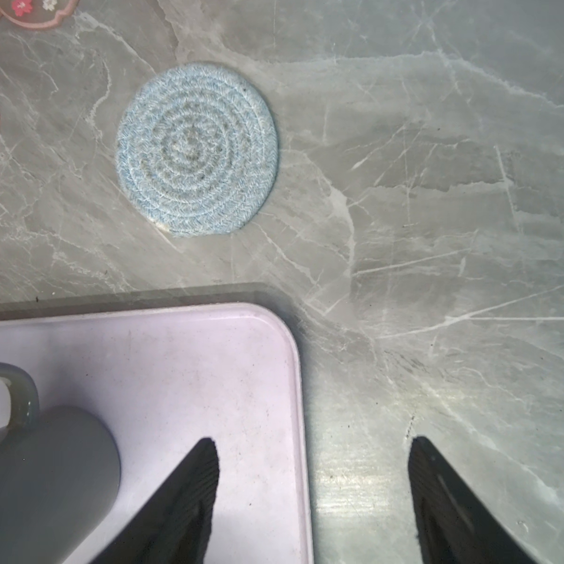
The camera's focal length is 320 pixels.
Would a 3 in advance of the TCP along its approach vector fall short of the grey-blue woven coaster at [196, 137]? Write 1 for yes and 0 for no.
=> 1
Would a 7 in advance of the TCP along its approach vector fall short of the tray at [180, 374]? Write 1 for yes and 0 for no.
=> 0
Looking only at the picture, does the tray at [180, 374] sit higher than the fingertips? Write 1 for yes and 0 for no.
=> 1.
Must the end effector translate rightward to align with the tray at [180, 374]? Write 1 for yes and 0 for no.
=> 0
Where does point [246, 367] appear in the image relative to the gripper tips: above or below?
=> In the image, point [246, 367] is above the gripper tips.
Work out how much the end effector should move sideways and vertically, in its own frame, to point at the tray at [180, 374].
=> Go 3.2 in left and 2.2 in down.
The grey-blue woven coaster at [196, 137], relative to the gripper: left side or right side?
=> The grey-blue woven coaster at [196, 137]? left.
